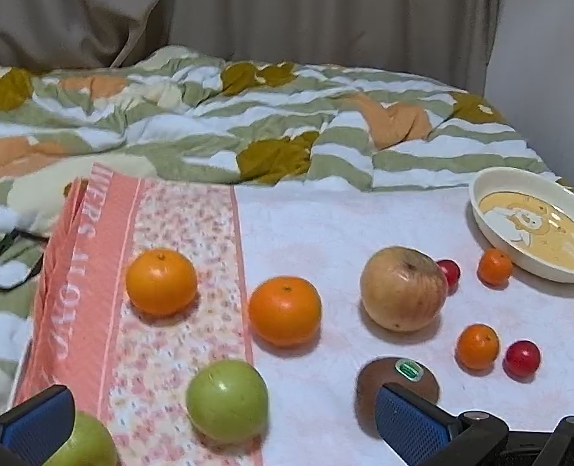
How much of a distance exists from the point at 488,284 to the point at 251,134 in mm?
716

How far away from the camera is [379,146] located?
40.68 inches

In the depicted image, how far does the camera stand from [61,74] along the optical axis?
1247 mm

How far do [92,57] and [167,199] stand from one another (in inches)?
42.57

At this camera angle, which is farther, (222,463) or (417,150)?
(417,150)

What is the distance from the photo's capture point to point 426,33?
1547 millimetres

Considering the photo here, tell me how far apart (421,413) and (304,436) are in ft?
0.690

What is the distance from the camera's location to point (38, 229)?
0.741 m

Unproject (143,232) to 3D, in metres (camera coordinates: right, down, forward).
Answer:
(-0.145, -0.002, 0.462)

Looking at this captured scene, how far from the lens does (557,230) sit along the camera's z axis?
519 millimetres

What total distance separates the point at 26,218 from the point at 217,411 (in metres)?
0.640

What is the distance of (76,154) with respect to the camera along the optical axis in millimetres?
913

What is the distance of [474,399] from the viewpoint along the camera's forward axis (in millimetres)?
334

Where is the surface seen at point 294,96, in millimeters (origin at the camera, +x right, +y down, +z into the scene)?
(26, -358, 1201)

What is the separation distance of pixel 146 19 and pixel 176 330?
1189 millimetres

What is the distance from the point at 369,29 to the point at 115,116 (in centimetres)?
96.4

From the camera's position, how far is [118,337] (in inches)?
13.99

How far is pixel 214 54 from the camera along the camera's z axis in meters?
1.500

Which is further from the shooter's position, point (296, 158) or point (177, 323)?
point (296, 158)

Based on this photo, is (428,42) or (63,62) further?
(428,42)

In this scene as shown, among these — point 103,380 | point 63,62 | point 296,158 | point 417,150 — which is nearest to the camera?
point 103,380

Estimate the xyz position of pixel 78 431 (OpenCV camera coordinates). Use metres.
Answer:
(-0.124, 0.118, 0.242)

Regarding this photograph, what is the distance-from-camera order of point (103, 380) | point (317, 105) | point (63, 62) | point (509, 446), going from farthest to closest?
point (63, 62) > point (317, 105) > point (103, 380) > point (509, 446)
